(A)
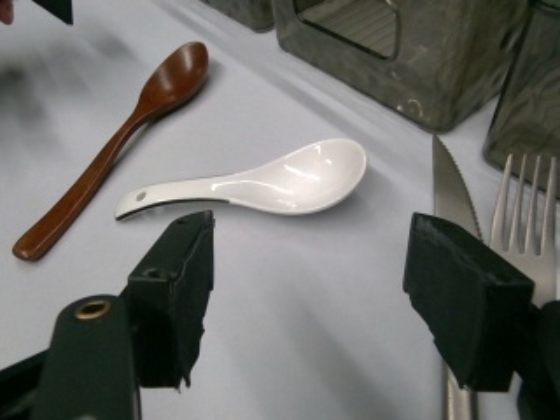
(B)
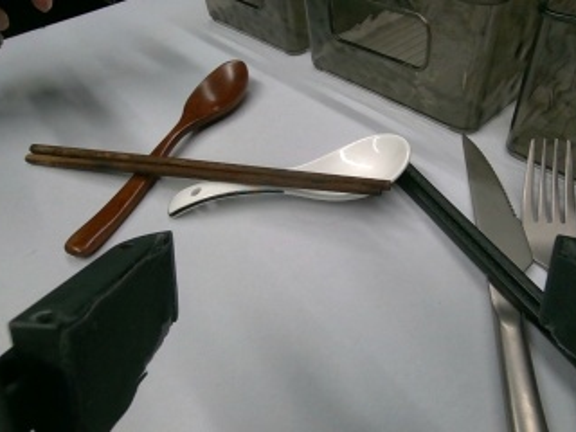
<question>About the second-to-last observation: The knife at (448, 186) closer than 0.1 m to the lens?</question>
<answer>No</answer>
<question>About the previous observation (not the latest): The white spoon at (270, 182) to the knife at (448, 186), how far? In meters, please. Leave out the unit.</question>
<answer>0.086</answer>
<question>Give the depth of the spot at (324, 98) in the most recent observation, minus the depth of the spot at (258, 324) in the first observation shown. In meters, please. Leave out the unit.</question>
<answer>0.124</answer>
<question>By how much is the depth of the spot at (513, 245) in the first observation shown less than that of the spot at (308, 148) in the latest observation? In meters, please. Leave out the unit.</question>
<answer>0.087</answer>
